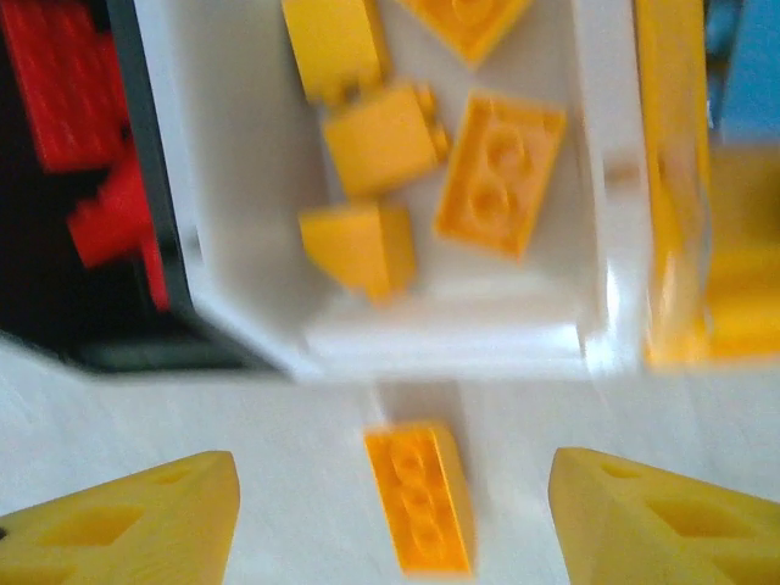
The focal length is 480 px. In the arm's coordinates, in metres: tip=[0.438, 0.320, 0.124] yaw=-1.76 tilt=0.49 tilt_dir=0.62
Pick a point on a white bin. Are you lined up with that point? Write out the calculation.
White bin: pixel (233, 244)
Going straight down, the gripper lands at: (467, 374)
Offset right in the picture ≈ -0.068 m
Offset up in the picture ≈ 0.044 m
Picture right, in the arm's axes = (cos(yaw), sin(yaw)) = (cos(-1.76), sin(-1.76)) = (-0.188, -0.982)
Picture up, in the arm's axes = (-sin(yaw), cos(yaw)) = (0.982, -0.188)
Move = offset right × picture right + offset up × picture up = -0.068 × (-0.188, -0.982) + 0.044 × (0.982, -0.188) = (0.056, 0.059) m
New position = tip + move = (0.438, 0.320) + (0.056, 0.059) = (0.494, 0.379) m
Distance to move = √(0.056² + 0.059²) = 0.081 m
Lined up (within 0.02 m)? 0.081 ≥ 0.02, so no
